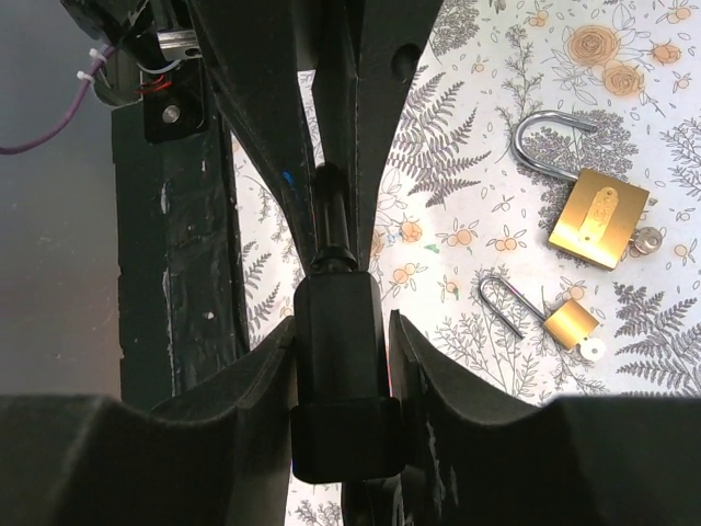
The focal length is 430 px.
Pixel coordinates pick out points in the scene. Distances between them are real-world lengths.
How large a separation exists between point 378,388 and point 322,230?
5.0 cm

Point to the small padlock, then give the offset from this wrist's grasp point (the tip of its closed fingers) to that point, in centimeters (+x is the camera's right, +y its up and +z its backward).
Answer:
(570, 321), offset (16.0, -2.0, -16.1)

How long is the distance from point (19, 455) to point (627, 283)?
0.37m

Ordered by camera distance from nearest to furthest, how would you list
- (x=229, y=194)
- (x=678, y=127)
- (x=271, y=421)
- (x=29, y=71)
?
(x=271, y=421) → (x=678, y=127) → (x=229, y=194) → (x=29, y=71)

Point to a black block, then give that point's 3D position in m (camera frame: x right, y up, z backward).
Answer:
(341,372), at (-0.002, -0.024, -0.101)

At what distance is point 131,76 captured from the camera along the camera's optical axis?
1.499 ft

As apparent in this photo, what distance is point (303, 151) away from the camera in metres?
0.12

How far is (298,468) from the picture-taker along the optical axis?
101 millimetres

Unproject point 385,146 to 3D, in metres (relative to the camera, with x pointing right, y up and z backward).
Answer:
(0.010, 0.035, -0.125)

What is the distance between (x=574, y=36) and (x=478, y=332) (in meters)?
0.27

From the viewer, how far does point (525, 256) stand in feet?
1.11

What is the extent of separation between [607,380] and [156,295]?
38.8cm

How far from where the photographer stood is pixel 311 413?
98 mm

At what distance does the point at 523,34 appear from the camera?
14.85 inches

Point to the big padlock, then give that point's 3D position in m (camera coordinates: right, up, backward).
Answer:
(597, 219), at (0.182, 0.036, -0.316)

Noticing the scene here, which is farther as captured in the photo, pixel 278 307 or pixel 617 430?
pixel 278 307

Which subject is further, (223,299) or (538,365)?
(223,299)

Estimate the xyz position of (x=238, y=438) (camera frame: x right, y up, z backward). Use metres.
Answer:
(-0.017, -0.026, -0.065)

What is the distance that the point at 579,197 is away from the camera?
322mm

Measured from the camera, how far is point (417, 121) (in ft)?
1.26
